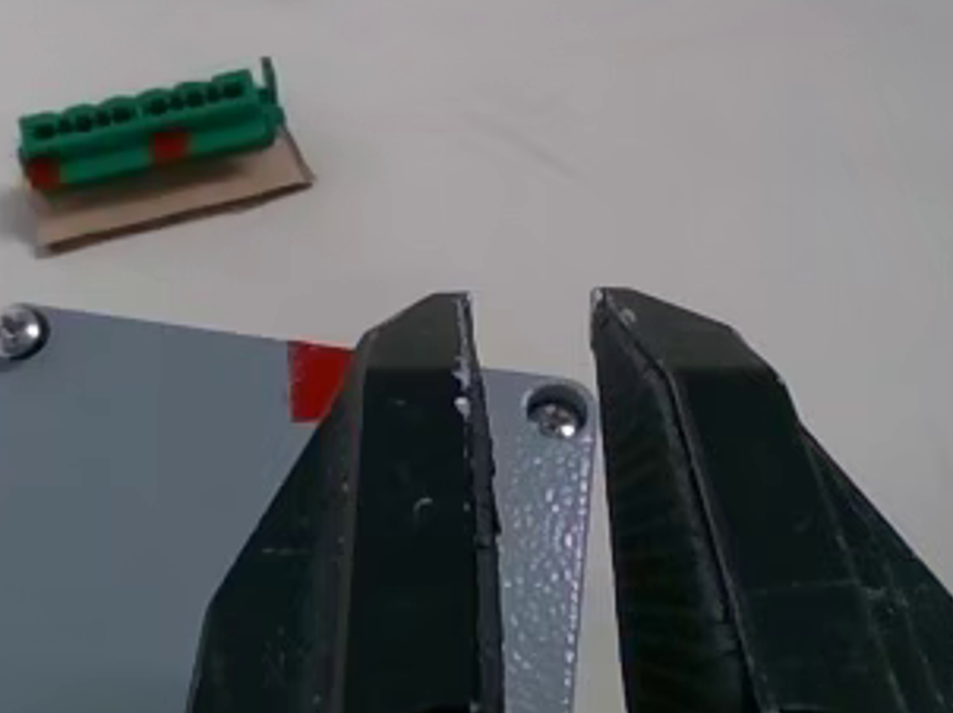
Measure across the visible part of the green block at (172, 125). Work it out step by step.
Real span ≈ 4.8 cm
Edges: (22, 160), (280, 101)
Apparent span = √((280 − 22)² + (160 − 101)²) = 265 px
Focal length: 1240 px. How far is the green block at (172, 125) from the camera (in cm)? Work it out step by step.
Depth = focal length × real span / apparent span = 1240 × 4.8 / 265 = 22.5 cm
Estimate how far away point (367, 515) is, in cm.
6.7
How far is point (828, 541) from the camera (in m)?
0.067
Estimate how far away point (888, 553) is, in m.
0.069
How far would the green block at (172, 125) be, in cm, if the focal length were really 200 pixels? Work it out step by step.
Depth = focal length × real span / apparent span = 200 × 4.8 / 265 = 3.6 cm
